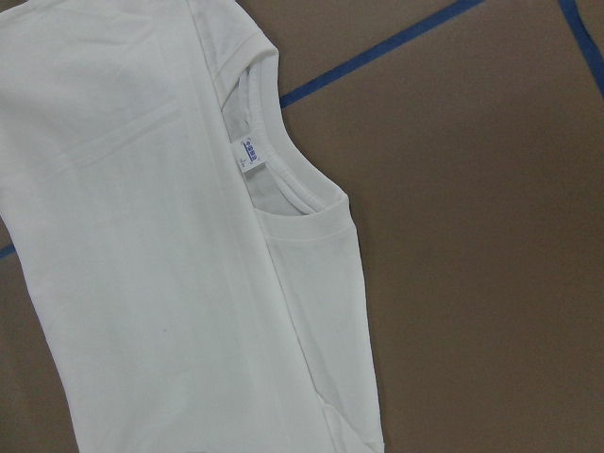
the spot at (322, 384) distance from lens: 36.3 centimetres
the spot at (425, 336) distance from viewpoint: 33.7 centimetres
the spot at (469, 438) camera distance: 32.5 centimetres
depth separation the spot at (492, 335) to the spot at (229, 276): 7.2 centimetres
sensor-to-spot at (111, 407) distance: 43.7 centimetres
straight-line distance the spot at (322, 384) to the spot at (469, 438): 11.8 centimetres
